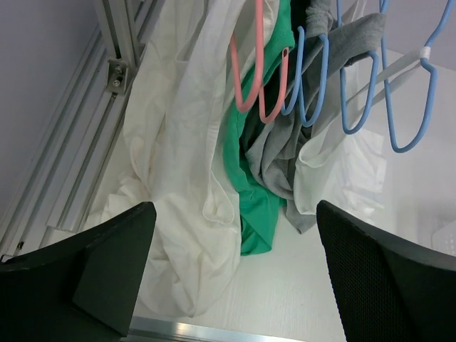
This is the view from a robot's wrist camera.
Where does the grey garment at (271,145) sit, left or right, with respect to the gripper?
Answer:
Confirmed: right.
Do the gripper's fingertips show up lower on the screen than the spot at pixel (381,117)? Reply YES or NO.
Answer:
YES.
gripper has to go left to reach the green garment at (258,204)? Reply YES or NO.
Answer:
NO.
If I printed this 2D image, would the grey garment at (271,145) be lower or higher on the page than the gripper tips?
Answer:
In the 2D image, the grey garment at (271,145) appears higher than the gripper tips.
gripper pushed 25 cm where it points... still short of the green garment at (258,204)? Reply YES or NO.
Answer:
NO.
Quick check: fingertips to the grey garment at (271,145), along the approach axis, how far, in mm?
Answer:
188 mm.
